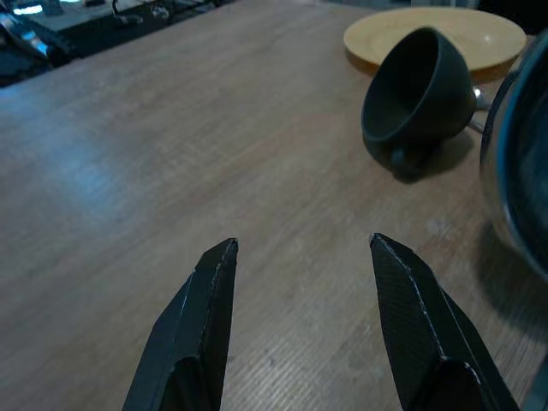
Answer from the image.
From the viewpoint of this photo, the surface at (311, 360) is 19.2 centimetres away.
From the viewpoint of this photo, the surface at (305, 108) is 35.9 centimetres away.
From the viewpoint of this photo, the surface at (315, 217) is 25.8 centimetres away.
